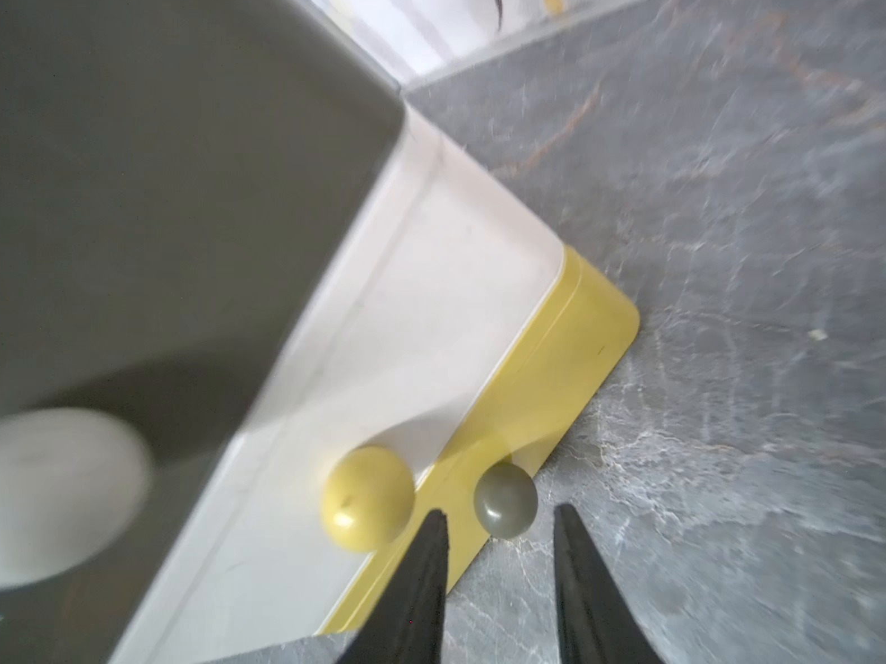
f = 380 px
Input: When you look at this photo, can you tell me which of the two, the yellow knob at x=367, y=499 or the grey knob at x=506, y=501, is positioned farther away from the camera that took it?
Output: The grey knob
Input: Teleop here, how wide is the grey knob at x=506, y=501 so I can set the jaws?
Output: Roughly 1.1 inches
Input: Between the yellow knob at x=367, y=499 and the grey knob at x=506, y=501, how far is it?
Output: Roughly 2.6 inches
